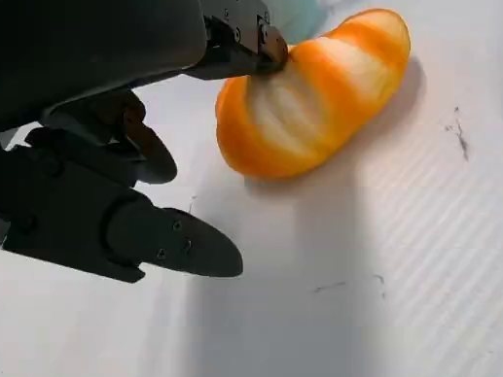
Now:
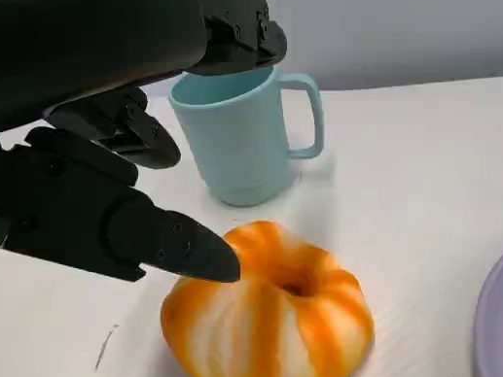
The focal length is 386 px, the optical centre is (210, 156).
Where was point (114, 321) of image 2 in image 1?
[191, 196]
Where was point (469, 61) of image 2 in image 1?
out of view
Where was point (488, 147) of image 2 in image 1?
out of view
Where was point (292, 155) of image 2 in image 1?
out of view
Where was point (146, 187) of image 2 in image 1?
[180, 91]
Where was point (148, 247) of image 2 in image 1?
on the gripper
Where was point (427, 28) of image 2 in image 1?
out of view
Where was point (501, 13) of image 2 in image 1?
out of view
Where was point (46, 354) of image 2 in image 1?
hidden
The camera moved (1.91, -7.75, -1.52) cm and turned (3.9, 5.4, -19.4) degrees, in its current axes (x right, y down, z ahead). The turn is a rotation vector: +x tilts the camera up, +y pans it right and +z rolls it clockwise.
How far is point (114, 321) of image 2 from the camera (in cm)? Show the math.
In image 1: (191, 196)
Lens distortion: small
With the camera's turn undone = (191, 196) rotated by (-3.9, -5.4, 19.4) degrees = (138, 208)
Disparity in y = 208 − 321 = -113 px
Pixels from centre = 208 − 156 = 52 px
Depth = (focal length × move down − pixels from centre × move ahead) / disparity = (386 × (-7.75) − 52 × (-1.52)) / (-113) = (-2991.5 − (-79.04)) / (-113) = -2912.46 / (-113) = 25.8 cm
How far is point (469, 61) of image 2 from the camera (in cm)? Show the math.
In image 1: out of view, so can't triangulate
Depth by eye ≈ 39.7 cm
